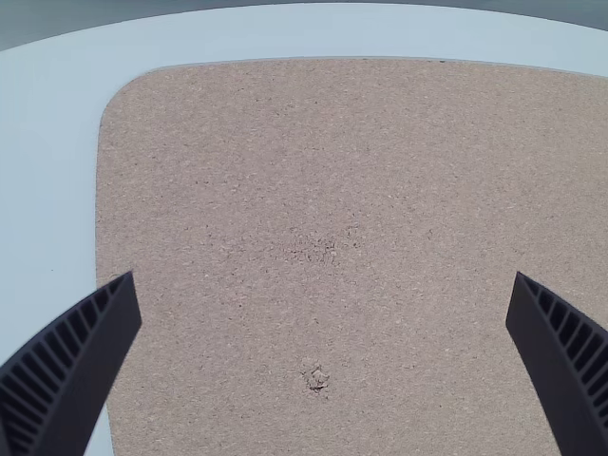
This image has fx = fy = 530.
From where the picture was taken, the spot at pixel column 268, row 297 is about 278 mm away.
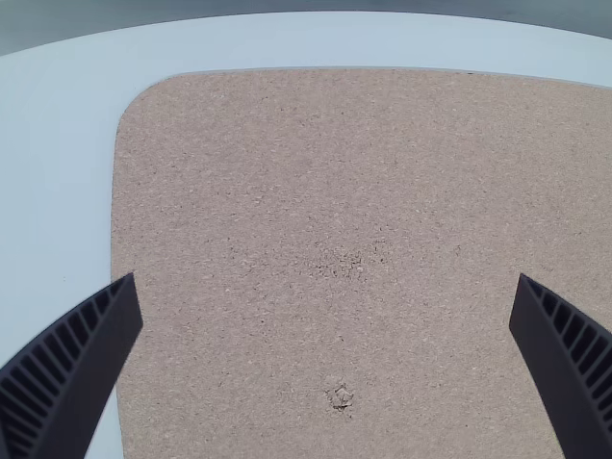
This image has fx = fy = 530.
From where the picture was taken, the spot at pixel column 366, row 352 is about 268 mm away.
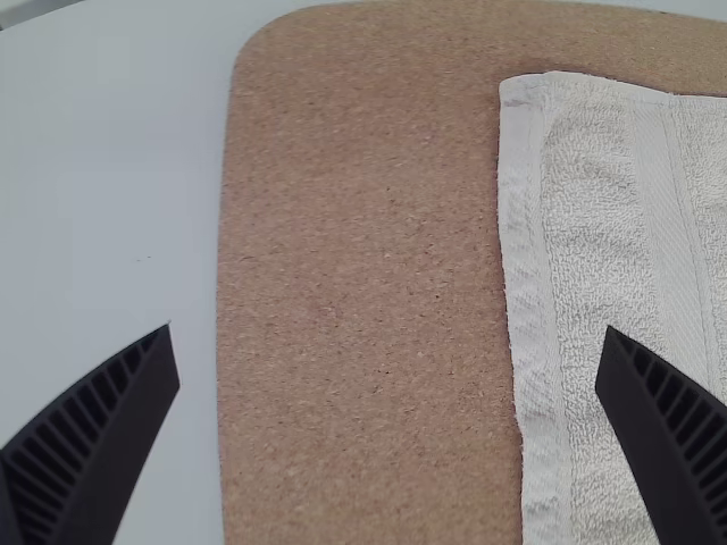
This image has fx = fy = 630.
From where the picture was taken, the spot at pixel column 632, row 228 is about 236 mm away.
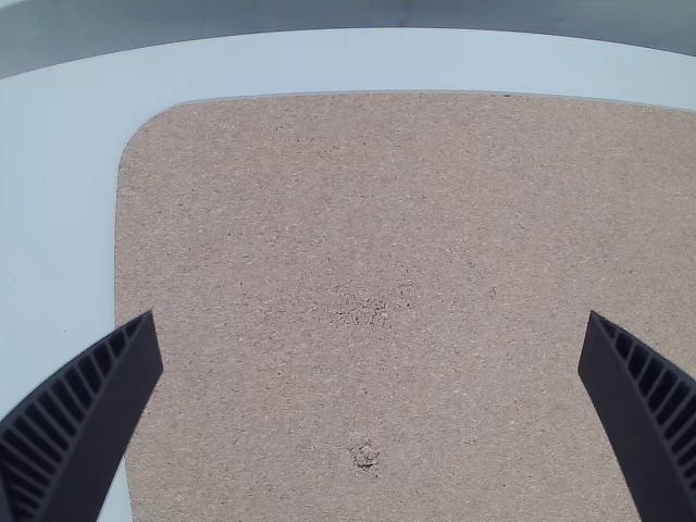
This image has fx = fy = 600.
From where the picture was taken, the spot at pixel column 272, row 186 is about 298 mm away.
